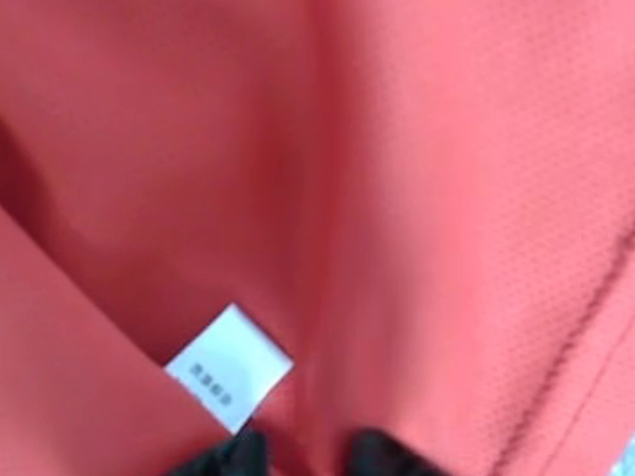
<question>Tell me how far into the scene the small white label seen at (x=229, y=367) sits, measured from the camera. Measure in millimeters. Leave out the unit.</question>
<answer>127</answer>
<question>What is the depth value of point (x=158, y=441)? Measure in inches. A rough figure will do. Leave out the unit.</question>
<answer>5</answer>
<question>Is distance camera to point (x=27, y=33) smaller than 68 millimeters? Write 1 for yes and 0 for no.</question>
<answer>0</answer>
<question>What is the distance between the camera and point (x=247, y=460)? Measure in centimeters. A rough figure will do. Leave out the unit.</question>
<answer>12</answer>
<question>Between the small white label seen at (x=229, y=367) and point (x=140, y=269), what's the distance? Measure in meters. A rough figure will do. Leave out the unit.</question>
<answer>0.02</answer>
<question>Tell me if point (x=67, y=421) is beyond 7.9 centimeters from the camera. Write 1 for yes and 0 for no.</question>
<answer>1</answer>
